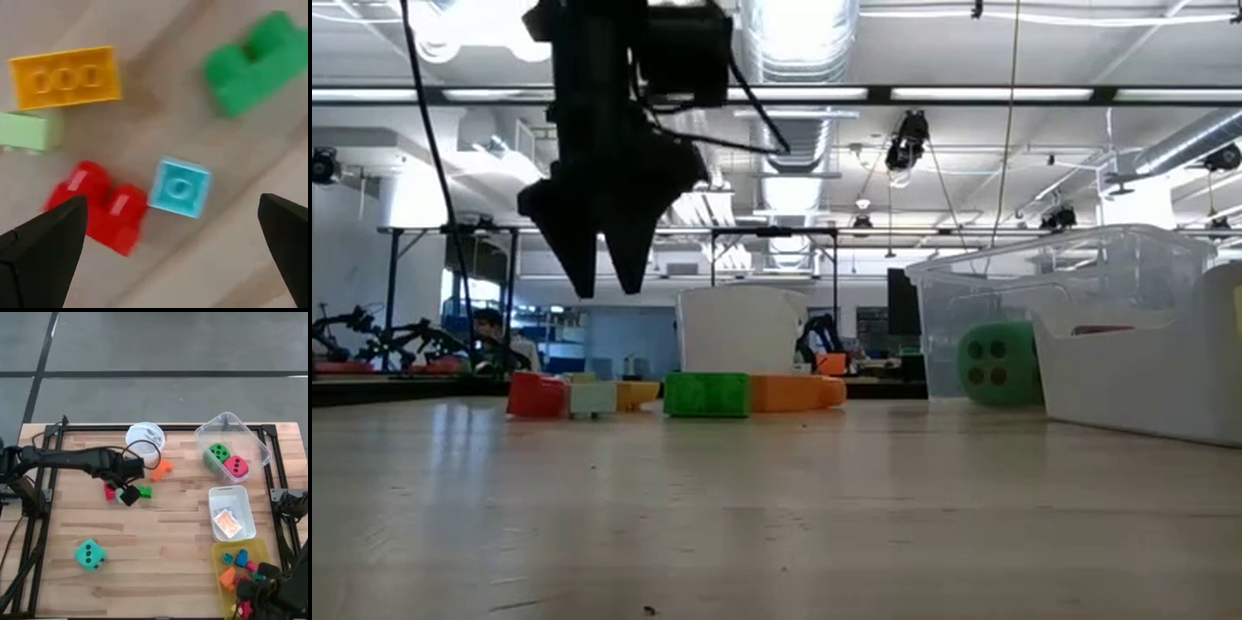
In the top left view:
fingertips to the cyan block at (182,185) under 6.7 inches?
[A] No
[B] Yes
[B]
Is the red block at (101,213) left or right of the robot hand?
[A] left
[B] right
[A]
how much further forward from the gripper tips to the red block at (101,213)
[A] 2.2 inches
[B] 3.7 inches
[A]
